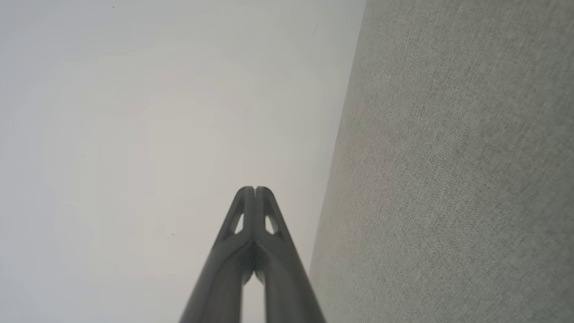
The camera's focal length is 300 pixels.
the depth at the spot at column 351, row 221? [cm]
The spot at column 351, row 221 sits 35.9 cm from the camera.
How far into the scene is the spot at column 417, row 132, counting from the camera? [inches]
Relative to the camera, the spot at column 417, row 132 sits at a depth of 8.8 in.
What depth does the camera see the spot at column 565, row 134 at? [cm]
Seen from the camera, the spot at column 565, row 134 lies at a depth of 12.8 cm.
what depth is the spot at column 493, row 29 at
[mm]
In camera coordinates, the spot at column 493, row 29 has a depth of 157 mm.
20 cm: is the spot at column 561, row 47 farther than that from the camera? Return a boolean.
False
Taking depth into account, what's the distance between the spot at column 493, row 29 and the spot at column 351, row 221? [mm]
The distance of the spot at column 493, row 29 from the spot at column 351, row 221 is about 246 mm.
